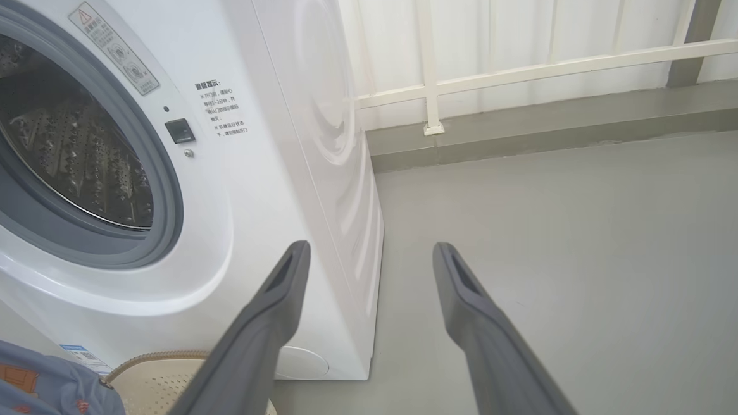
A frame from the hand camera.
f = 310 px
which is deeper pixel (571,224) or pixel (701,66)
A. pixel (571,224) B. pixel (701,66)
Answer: B
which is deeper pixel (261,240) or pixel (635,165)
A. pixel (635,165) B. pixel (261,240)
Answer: A
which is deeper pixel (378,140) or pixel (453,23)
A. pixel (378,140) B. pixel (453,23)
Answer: A
